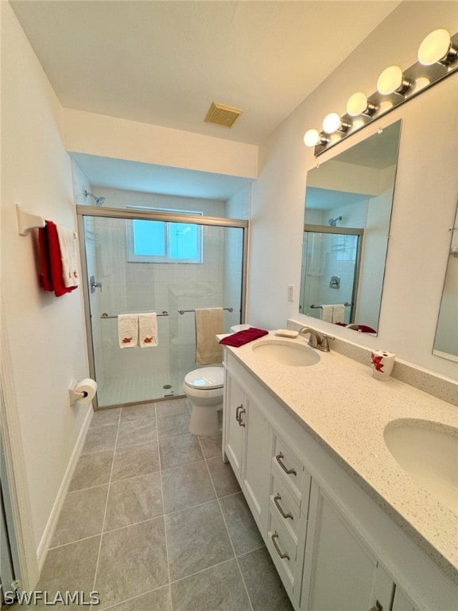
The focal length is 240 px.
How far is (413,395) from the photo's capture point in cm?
90

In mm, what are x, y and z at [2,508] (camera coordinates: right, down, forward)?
(-869, 781, 920)

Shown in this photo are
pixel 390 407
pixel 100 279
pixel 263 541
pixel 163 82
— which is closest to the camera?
pixel 390 407

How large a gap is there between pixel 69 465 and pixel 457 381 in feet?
6.78

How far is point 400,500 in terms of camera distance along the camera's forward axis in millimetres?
496

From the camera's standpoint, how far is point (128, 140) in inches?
71.6

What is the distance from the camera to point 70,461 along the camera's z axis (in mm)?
1527

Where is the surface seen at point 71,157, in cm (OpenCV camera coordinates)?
(-119, -112, 181)

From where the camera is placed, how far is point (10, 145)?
961 mm

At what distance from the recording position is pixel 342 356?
1.27 meters

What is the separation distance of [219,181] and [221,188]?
23 centimetres

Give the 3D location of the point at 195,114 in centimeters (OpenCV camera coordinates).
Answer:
(-24, -138, 173)

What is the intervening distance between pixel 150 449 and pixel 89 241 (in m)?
1.84

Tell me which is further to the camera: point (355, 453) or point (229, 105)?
point (229, 105)

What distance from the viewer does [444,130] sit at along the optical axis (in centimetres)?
86

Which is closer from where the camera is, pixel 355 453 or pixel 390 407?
pixel 355 453

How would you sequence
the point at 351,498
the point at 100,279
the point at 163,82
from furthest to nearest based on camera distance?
the point at 100,279 → the point at 163,82 → the point at 351,498

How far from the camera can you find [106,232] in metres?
2.40

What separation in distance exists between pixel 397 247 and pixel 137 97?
1.81 meters

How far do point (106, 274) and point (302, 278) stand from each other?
6.36 ft

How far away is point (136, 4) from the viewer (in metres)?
1.01

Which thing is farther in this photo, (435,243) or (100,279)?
(100,279)

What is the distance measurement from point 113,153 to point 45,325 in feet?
4.48
